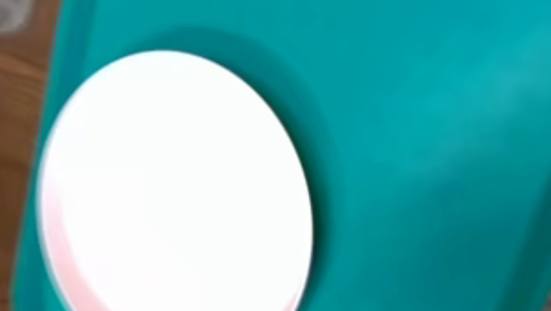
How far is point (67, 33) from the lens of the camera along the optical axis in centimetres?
36.6

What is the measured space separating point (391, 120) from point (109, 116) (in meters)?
0.163

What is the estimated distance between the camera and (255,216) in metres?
0.313

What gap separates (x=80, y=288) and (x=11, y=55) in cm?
16.7

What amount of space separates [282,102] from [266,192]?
1.92 inches

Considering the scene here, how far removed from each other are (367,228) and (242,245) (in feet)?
0.225

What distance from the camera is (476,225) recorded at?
0.275 metres

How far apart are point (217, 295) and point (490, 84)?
0.179m

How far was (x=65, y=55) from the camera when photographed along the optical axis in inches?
14.46

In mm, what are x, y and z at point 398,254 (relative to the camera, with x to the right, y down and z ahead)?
(61, 49, 291)

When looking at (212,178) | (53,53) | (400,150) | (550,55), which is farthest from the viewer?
(53,53)

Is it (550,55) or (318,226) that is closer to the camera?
(550,55)

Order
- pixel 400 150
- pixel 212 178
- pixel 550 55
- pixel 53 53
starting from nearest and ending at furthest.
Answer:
pixel 550 55
pixel 400 150
pixel 212 178
pixel 53 53

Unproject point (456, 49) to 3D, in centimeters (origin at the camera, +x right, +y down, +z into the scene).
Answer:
(8.3, -4.8, 27.7)

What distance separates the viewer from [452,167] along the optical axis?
279 mm

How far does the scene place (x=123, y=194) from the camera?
356 millimetres

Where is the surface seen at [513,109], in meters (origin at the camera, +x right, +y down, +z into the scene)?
(0.106, -0.020, 0.268)

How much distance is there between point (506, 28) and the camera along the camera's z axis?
0.268 metres

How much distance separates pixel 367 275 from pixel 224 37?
15.0 cm

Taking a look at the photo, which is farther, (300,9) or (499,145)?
(300,9)

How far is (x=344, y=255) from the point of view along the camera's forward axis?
303 millimetres

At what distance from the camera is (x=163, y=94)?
0.329 m

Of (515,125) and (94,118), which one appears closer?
(515,125)
